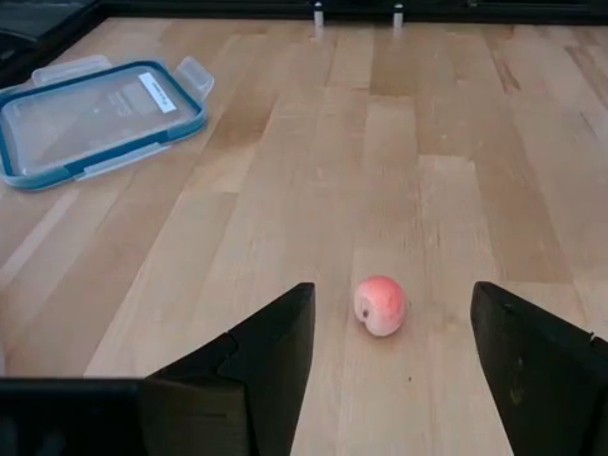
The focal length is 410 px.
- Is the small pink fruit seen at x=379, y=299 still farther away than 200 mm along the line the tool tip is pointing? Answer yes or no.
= no
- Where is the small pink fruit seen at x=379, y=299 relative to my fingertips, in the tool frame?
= right by 5 mm; down by 55 mm; forward by 101 mm
